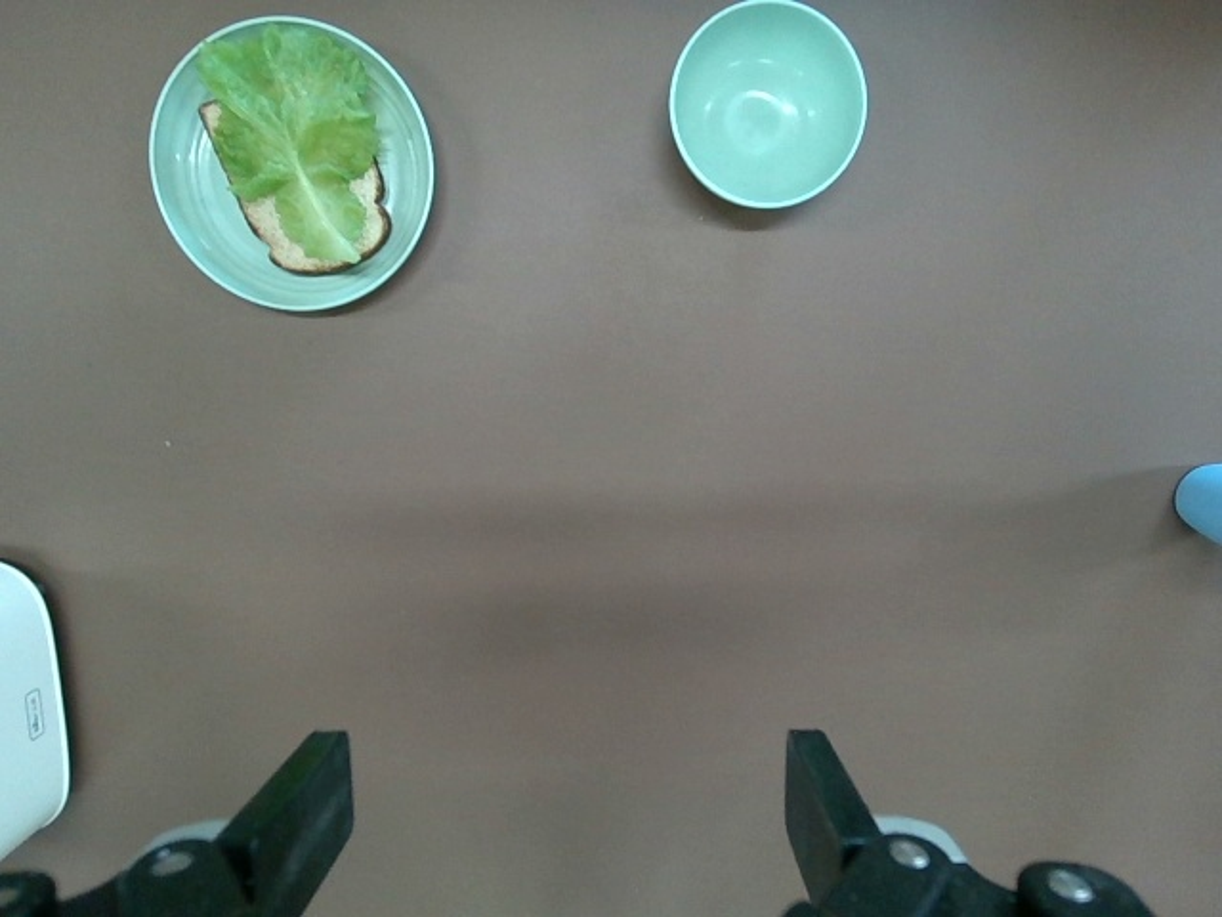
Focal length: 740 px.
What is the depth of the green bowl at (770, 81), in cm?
51.1
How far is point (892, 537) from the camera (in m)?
0.603
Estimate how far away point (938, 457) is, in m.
0.593
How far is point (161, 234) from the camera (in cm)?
55.0
